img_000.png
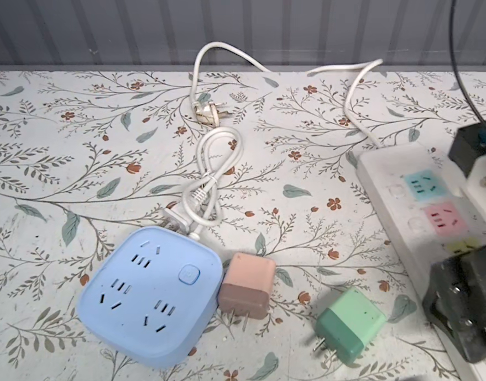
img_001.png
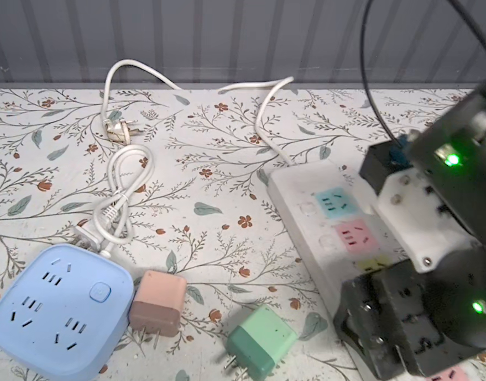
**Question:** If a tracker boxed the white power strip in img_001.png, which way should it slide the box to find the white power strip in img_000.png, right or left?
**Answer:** right

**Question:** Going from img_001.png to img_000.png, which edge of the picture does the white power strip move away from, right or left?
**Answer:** left

